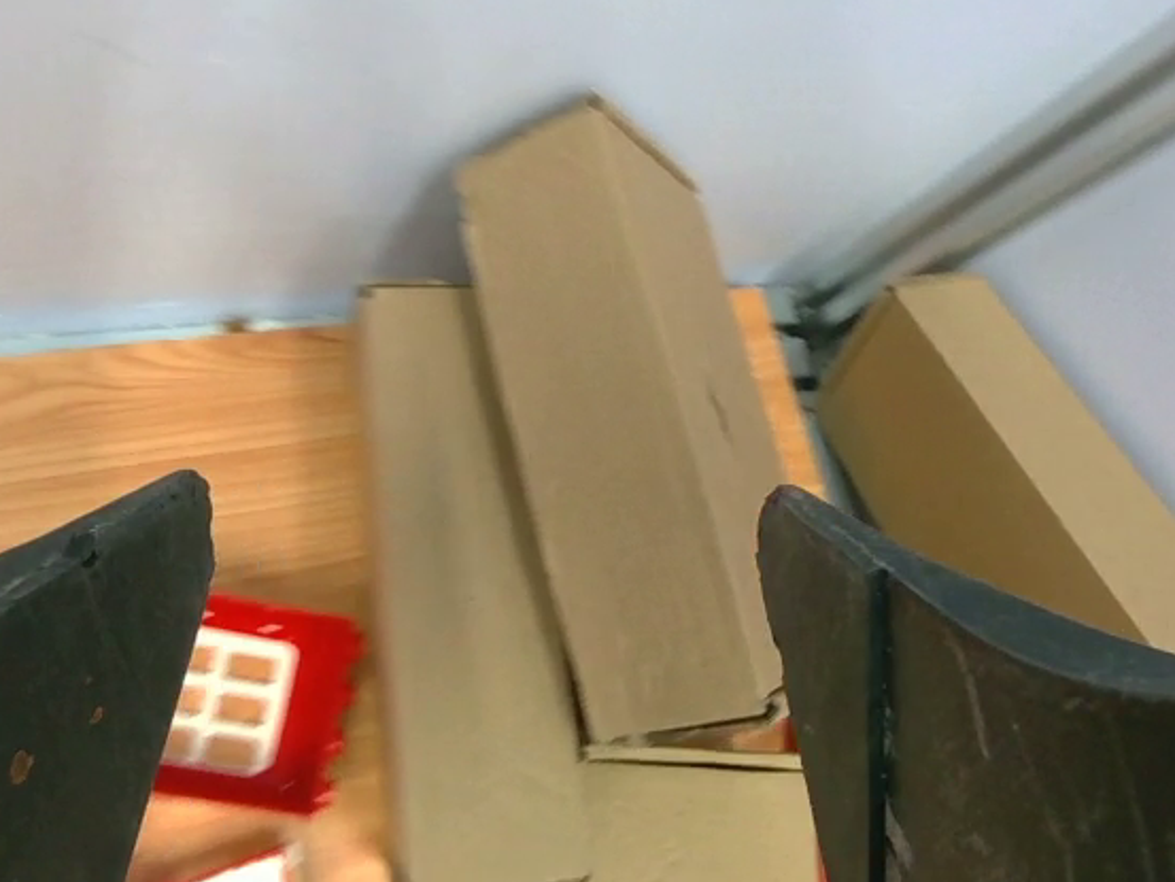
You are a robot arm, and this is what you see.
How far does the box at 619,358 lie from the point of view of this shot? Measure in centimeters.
25.8

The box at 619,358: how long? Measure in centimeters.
17.7

